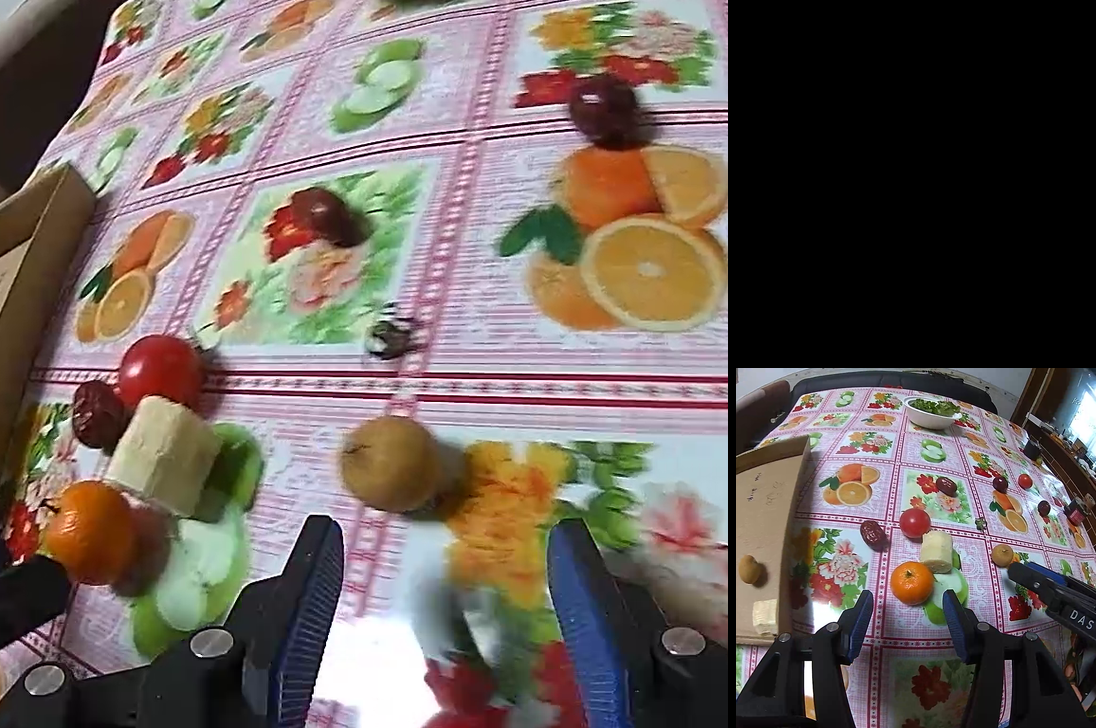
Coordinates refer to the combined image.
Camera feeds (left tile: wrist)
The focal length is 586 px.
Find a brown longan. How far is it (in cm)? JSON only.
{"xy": [391, 463], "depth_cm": 14.0}
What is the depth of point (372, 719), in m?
0.13
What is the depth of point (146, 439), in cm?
16.6
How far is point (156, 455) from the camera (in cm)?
16.4
